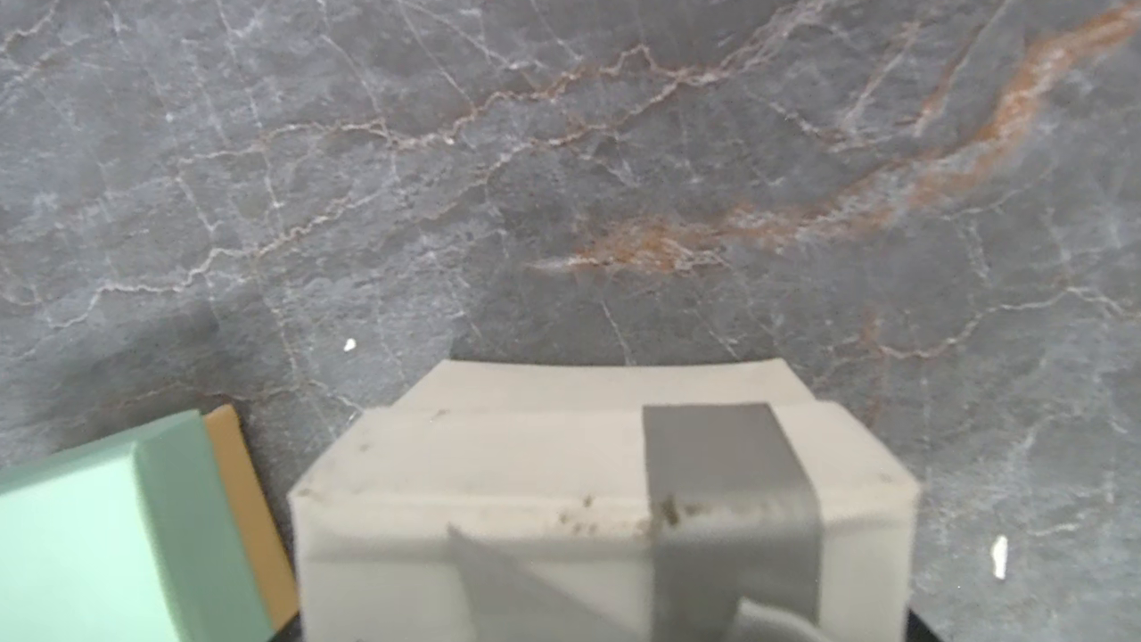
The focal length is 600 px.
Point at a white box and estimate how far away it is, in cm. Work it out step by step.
Location: (601, 499)
Edges: (299, 580), (910, 580)
Span in pixels = 910 − 299 = 611 px
Physical span ≈ 7.0 cm
Depth = focal length × physical span ÷ span in pixels = 600 × 7.0 ÷ 611 = 6.9 cm
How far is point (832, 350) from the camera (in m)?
0.12
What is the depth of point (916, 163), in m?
0.12
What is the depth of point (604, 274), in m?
0.12
